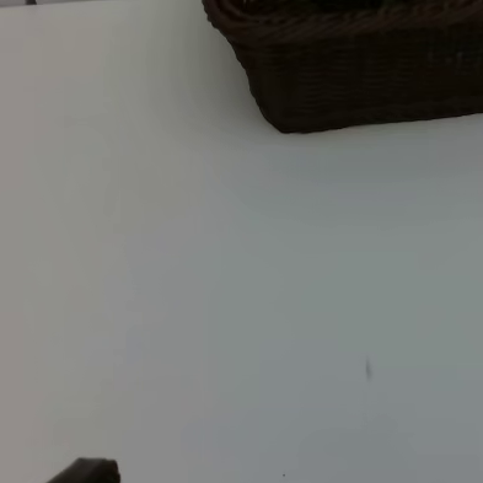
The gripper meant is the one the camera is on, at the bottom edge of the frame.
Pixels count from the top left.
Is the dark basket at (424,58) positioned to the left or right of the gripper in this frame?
Right.

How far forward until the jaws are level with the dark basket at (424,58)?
42.3 centimeters.

